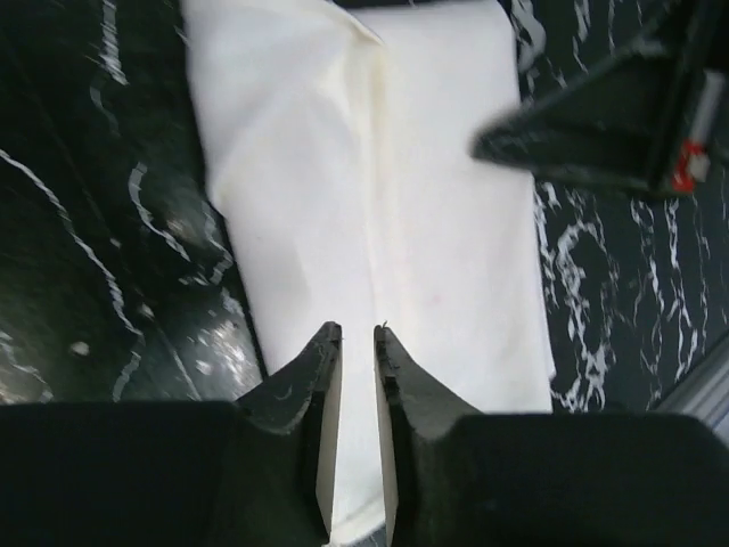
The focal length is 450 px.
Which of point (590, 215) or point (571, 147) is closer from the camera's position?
point (571, 147)

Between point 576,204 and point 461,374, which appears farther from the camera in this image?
point 576,204

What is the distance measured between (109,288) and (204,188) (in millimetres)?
55

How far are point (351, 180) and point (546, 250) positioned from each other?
163mm

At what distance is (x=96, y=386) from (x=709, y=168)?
267mm

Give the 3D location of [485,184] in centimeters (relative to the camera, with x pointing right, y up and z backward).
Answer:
(6.7, 5.2, -24.7)

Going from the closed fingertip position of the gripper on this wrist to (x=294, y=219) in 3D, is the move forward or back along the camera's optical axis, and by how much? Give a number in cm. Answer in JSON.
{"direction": "forward", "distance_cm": 5.0}

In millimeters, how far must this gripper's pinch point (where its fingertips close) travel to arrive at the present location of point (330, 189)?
82

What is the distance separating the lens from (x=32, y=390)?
6.52 inches

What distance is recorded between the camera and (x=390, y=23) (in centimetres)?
20.9

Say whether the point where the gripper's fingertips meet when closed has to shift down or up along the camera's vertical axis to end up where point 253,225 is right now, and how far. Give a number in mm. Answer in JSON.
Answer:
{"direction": "up", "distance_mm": 42}

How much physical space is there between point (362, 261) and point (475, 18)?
14.0 centimetres

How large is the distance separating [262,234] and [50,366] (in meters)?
0.096

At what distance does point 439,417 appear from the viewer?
7.4cm

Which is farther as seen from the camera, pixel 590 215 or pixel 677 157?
pixel 590 215

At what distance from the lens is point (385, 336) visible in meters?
0.136

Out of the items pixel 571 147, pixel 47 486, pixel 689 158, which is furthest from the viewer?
pixel 571 147

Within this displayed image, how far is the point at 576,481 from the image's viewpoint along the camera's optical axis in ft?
0.103

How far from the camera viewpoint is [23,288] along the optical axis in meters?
0.159

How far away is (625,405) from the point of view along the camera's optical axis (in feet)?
1.292

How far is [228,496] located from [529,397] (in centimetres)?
28.7

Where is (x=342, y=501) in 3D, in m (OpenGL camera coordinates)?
(-0.013, -0.119, -0.234)

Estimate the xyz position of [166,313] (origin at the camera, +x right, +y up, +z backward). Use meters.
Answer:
(-0.084, -0.015, -0.186)

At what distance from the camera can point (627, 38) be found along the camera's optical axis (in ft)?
1.020

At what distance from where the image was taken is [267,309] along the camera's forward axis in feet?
0.672

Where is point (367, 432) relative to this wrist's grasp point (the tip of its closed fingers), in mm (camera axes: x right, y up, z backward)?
(3, -63, -87)

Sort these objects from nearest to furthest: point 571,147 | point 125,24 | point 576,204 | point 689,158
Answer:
point 125,24
point 689,158
point 571,147
point 576,204
